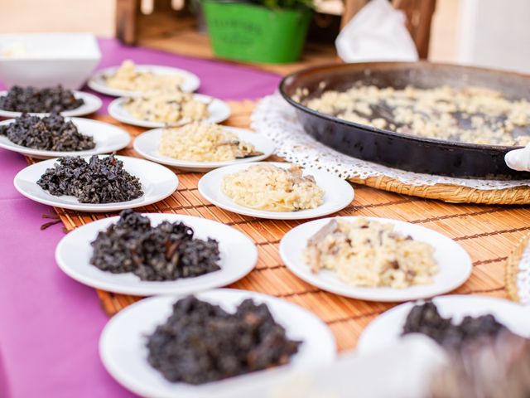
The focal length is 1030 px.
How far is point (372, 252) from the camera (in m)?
0.913
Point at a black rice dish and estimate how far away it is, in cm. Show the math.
Location: (218, 342)
Opposite edges: (146, 346), (301, 342)
Apparent span = sqrt((301 - 146)^2 + (346 - 342)^2) = 155 px
Physical span ≈ 11.5 cm
Distance from the camera = focal length * physical span / apparent span = 1030 * 11.5 / 155 = 76.4 cm
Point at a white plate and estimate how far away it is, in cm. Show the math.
Location: (132, 283)
Opposite edges: (55, 259), (256, 256)
Apparent span = sqrt((256 - 55)^2 + (259 - 256)^2) = 201 px
Physical span ≈ 17.7 cm
Distance from the camera = focal length * physical span / apparent span = 1030 * 17.7 / 201 = 90.7 cm
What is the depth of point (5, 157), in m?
1.208
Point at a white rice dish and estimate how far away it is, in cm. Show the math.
Location: (370, 254)
Opposite edges: (307, 244), (436, 267)
Apparent span = sqrt((436 - 307)^2 + (267 - 244)^2) = 131 px
Physical span ≈ 11.7 cm
Distance from the camera = focal length * physical span / apparent span = 1030 * 11.7 / 131 = 92.0 cm
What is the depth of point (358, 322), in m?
0.873
